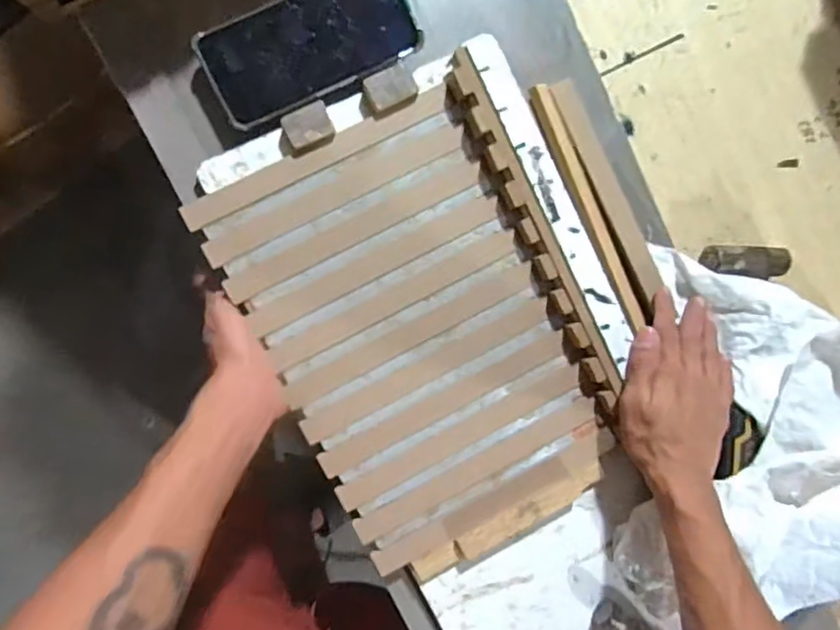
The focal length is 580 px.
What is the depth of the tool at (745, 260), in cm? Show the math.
Edge pixels: (697, 260), (791, 263)
Physical size across the view ≈ 8.6 cm
Size in the image = √((791 - 697)² + (263 - 260)²) = 94 px
Depth = focal length · physical size / size in the image = 580 · 8.6 / 94 = 53.1 cm
